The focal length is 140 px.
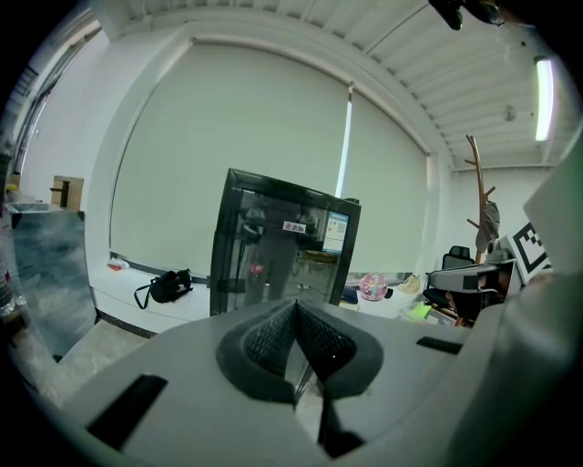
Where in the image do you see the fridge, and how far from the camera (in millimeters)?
(278, 242), 331 millimeters

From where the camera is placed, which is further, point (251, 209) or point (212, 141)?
point (212, 141)

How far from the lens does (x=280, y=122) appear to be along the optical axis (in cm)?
86.8

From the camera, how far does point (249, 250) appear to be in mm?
312

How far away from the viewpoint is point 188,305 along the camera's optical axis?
24.92 inches

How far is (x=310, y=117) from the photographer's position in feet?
3.060

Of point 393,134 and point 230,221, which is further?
point 393,134

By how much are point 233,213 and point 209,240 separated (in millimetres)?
684

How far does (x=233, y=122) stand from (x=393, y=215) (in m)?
1.745

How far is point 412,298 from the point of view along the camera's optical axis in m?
1.299

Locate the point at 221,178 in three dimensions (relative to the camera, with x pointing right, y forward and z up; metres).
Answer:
(-0.462, 0.804, 0.338)

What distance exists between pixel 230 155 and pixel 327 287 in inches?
37.07

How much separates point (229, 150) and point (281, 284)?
90.2cm

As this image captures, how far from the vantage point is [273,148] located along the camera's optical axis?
0.881 m

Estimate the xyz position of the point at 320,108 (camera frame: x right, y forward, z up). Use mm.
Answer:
(234, 948, 1049)

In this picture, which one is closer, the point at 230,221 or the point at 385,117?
the point at 230,221

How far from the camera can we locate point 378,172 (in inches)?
47.52

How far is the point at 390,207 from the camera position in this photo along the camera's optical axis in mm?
1305
